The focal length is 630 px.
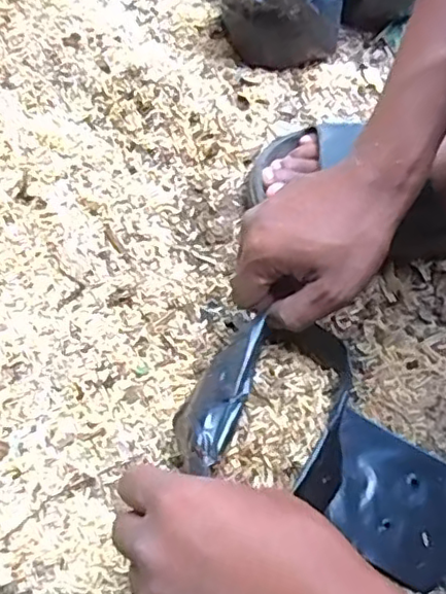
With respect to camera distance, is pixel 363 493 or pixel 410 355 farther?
pixel 410 355

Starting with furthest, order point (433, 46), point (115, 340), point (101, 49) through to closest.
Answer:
point (101, 49)
point (115, 340)
point (433, 46)

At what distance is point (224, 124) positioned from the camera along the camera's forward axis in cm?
54.3

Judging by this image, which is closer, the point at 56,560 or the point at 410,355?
the point at 56,560

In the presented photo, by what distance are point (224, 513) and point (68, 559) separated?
0.531 feet

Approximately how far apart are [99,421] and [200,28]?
419 mm

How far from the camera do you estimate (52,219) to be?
46.3 centimetres

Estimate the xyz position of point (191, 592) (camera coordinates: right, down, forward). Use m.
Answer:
(-0.013, 0.119, 0.256)

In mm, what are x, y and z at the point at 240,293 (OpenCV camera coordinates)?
(11, -2, 402)

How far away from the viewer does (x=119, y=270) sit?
471 mm

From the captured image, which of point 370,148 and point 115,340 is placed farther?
point 115,340

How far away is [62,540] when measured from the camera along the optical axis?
0.384 m

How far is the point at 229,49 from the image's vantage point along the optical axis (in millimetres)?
625

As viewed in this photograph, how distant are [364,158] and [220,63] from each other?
0.942ft

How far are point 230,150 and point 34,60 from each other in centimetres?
18.4

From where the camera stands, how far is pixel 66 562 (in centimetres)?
38.0

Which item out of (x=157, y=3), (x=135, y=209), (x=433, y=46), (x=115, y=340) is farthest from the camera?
(x=157, y=3)

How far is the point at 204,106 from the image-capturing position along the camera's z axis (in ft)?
1.830

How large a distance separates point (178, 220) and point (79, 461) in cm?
20.7

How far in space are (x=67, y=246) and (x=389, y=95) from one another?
242mm

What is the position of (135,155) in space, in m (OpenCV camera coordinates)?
(-0.074, -0.119, 0.528)

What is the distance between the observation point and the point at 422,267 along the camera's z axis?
546 mm

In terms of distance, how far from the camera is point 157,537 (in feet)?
0.894
